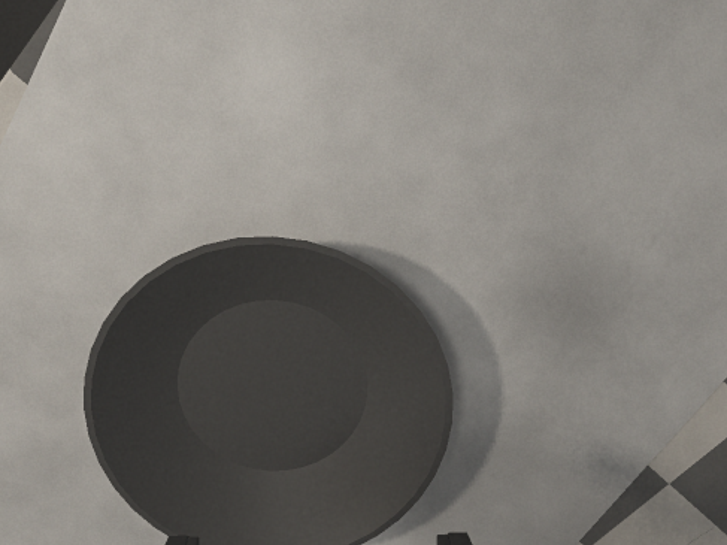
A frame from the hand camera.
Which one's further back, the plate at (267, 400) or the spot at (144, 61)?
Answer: The plate at (267, 400)
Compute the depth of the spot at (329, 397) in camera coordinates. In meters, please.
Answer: Approximately 0.257 m
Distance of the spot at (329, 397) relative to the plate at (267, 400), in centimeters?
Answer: Approximately 2.7 cm
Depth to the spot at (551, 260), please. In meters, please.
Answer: Approximately 0.249 m
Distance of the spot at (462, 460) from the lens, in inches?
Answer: Approximately 10.9 in
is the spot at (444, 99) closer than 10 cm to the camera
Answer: Nope
